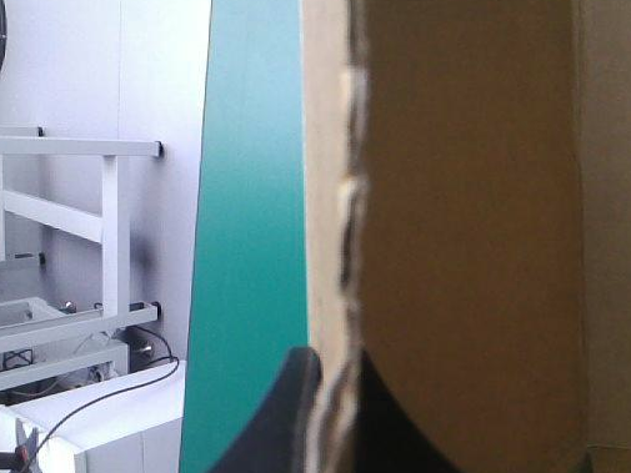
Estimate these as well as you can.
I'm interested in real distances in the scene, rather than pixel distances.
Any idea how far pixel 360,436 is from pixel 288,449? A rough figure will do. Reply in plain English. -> roughly 1 cm
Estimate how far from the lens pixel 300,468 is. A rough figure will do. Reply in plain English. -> About 8 cm.
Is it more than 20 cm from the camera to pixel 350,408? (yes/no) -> no
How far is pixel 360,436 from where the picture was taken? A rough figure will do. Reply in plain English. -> Roughly 8 cm.
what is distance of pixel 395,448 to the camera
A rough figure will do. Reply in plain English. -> Maybe 8 cm.
